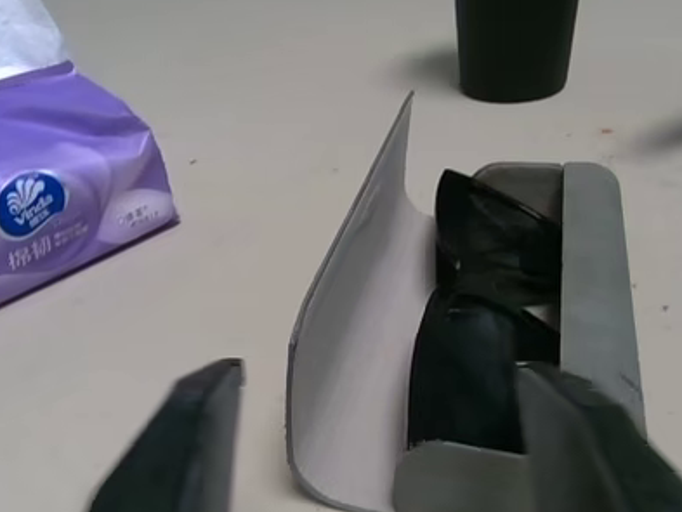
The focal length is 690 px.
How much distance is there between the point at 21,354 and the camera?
0.792ft

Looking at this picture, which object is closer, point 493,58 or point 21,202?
point 21,202

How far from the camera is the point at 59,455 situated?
0.647 ft

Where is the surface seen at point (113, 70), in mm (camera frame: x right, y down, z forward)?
(-178, -145, 540)

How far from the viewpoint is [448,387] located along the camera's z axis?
0.575 ft

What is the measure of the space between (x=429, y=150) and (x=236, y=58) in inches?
9.35

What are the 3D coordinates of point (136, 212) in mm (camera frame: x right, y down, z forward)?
(-88, -19, 293)

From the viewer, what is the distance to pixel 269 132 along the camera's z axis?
0.394 m

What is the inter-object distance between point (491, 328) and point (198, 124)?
28.0cm

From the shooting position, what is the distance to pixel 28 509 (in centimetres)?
18.1

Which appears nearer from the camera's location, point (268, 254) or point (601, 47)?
point (268, 254)

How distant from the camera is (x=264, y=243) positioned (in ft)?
0.951

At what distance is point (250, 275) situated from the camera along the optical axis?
0.886 feet

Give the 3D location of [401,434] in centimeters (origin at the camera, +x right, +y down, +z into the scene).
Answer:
(1.7, 4.9, 18.5)

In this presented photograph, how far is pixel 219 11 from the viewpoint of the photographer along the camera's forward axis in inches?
26.35

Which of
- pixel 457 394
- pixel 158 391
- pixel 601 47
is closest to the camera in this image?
pixel 457 394

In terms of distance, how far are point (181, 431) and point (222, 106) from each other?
0.373 m

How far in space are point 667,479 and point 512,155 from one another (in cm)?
26.7

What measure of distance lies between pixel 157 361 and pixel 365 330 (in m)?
0.072

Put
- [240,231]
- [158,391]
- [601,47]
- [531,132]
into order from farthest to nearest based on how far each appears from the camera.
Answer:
[601,47], [531,132], [240,231], [158,391]

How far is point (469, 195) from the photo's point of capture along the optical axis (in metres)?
0.254

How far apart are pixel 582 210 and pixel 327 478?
12.5 centimetres

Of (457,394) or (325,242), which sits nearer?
(457,394)
